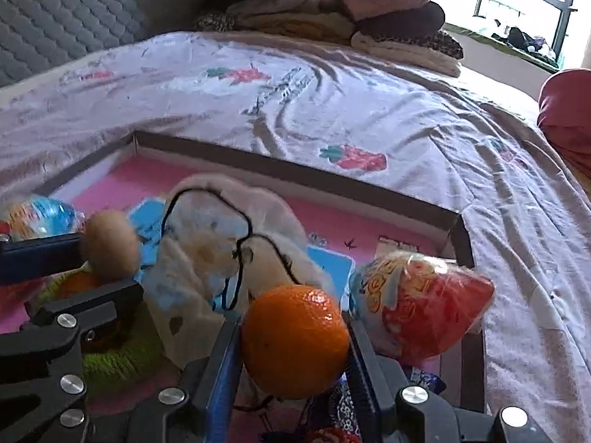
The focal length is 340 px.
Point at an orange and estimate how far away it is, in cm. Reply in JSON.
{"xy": [296, 337], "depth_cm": 9.9}
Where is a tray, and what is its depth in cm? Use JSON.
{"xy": [351, 220], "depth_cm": 25.7}
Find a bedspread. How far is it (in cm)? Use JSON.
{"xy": [572, 347], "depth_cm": 17.2}
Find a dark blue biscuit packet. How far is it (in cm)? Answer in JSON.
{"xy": [323, 442], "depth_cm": 10.5}
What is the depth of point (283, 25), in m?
1.022
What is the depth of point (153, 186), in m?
0.264
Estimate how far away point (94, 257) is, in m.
0.132
